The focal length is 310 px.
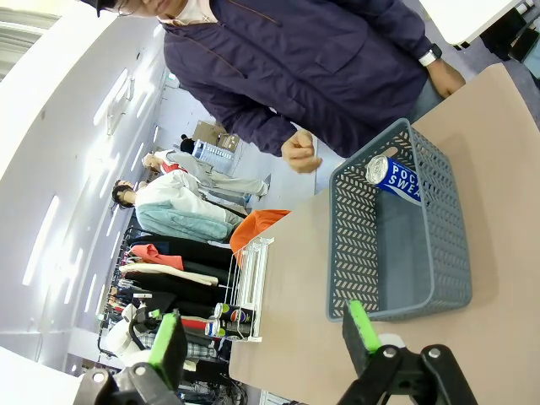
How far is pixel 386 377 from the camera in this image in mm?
81

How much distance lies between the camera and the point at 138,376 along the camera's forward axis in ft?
0.284

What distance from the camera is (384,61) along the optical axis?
571mm

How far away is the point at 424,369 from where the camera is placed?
0.279 ft

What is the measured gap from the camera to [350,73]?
23.52 inches

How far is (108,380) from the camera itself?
8.3 cm
